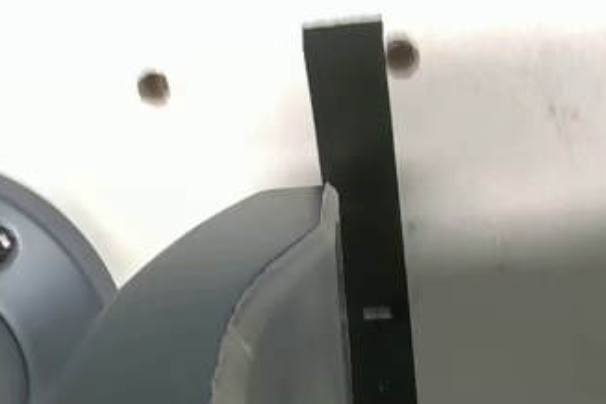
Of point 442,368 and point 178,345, point 442,368 is lower.
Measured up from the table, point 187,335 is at 110 mm.
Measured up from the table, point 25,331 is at 20 mm.
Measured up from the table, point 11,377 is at 28 mm.
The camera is 185 mm above the table.
